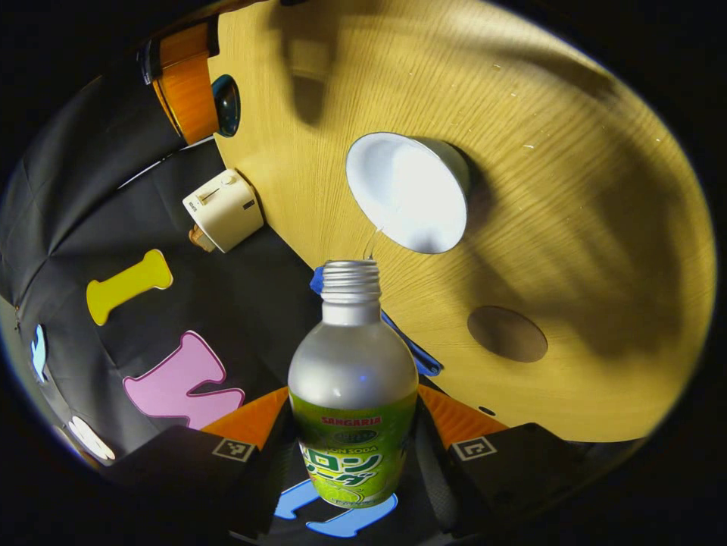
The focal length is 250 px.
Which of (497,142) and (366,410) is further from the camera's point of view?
(497,142)

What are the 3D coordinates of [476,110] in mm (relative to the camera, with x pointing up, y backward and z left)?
(118, -109, -74)

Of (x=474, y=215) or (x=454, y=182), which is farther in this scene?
(x=474, y=215)

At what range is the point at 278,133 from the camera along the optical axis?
282mm

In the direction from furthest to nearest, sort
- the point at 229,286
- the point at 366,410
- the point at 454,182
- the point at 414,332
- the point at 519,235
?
the point at 229,286
the point at 414,332
the point at 519,235
the point at 454,182
the point at 366,410

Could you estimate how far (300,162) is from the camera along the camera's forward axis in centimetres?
30.5

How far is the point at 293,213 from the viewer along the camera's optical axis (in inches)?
18.40

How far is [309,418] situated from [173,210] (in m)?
0.83

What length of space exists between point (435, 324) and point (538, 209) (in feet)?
0.89

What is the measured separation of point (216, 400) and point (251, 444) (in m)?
0.49

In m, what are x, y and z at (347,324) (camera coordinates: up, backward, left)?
(-0.025, -0.101, 0.007)

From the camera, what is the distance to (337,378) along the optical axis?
0.09 m

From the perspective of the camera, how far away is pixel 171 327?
0.44 m

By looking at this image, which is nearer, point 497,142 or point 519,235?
point 497,142

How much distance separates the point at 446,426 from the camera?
83 millimetres

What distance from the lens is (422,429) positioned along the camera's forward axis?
87mm

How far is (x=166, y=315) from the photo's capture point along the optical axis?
0.45 meters

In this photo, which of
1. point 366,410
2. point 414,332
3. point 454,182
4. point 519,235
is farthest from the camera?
point 414,332

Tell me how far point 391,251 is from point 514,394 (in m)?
0.37

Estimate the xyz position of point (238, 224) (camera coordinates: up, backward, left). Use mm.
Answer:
(152, -577, 335)

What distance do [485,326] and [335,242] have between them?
27.9 cm

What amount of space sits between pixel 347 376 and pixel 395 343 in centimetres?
2.8

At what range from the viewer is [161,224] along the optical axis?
560mm
